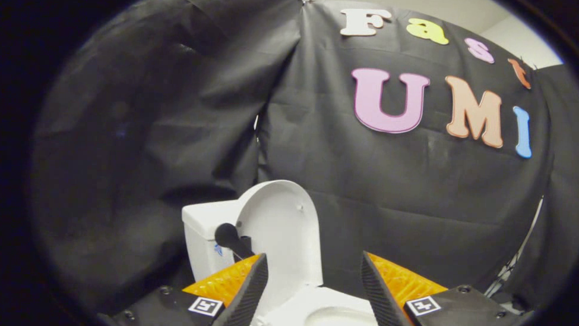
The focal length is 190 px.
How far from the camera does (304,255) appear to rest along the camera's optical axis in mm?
518

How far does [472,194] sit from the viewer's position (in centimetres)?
48.0

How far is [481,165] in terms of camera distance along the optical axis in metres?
0.466

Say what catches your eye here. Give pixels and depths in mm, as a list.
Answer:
- black flush handle [229,237]: 271 mm
- tank [205,240]: 307 mm
- open bowl [339,323]: 340 mm

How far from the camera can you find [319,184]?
733 millimetres

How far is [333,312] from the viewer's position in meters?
0.370

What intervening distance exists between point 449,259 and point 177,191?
40.02 inches

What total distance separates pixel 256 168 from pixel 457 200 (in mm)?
796

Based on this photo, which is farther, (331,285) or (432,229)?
(331,285)

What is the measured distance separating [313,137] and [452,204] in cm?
62.0

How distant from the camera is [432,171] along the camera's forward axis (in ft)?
1.832

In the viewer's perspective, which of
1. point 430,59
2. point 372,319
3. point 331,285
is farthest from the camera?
point 331,285

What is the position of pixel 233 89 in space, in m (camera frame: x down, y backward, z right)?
(-0.281, -0.592, -0.193)

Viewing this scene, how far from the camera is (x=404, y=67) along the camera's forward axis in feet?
1.921

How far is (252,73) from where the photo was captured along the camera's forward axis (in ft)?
2.062

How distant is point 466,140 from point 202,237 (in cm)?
87.5

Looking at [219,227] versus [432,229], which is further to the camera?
[432,229]

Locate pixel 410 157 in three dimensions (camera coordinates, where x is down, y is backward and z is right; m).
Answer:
(-0.033, -0.595, 0.425)
